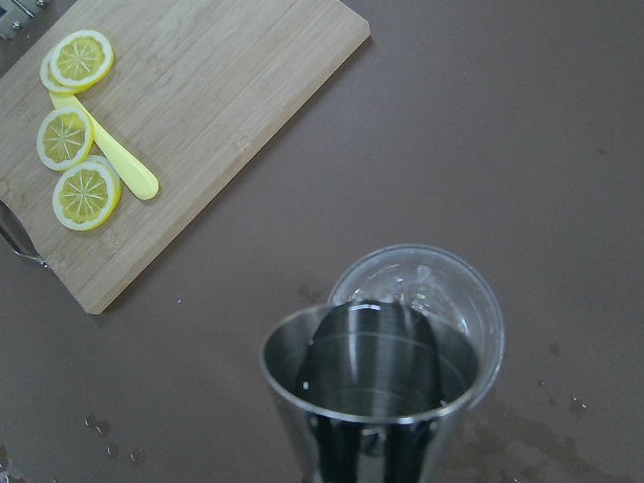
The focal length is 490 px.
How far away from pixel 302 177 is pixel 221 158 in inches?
2.67

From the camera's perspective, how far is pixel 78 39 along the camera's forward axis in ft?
1.44

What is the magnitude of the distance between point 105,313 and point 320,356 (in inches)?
10.58

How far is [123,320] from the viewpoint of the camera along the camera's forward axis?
1.323 ft

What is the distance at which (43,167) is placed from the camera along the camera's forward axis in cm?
42.6

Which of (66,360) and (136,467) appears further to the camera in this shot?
(66,360)

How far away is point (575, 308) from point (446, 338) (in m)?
0.18

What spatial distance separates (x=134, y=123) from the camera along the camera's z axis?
1.374 ft

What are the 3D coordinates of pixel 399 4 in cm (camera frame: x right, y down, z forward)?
(6.5, -20.1, 41.3)

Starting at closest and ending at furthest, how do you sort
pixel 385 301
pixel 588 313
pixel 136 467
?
pixel 385 301
pixel 588 313
pixel 136 467

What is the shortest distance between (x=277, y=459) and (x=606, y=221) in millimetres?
294

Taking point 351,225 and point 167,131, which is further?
point 167,131

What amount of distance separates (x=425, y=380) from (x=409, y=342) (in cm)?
1.7

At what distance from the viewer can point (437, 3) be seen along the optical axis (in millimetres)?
406

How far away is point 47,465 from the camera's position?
0.39 m

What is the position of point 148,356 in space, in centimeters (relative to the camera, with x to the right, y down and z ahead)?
(-14.0, 9.3, 39.3)

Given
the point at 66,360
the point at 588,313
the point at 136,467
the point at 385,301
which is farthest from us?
the point at 66,360

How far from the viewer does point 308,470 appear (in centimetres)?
18.6

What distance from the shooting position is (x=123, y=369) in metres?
0.40

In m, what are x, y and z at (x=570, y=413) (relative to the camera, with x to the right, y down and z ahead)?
(0.168, 0.116, 0.329)

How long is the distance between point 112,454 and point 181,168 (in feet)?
0.77

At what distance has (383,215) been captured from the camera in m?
0.38
